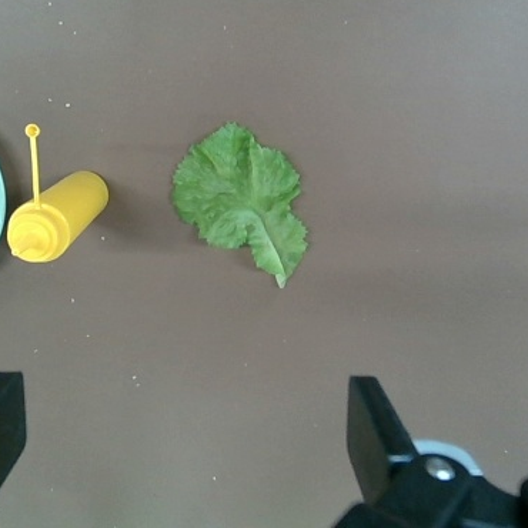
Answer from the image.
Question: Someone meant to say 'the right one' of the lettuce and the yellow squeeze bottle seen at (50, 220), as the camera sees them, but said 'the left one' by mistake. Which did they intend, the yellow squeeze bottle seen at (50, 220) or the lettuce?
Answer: the lettuce

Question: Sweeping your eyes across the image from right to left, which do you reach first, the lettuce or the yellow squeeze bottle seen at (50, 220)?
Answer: the lettuce

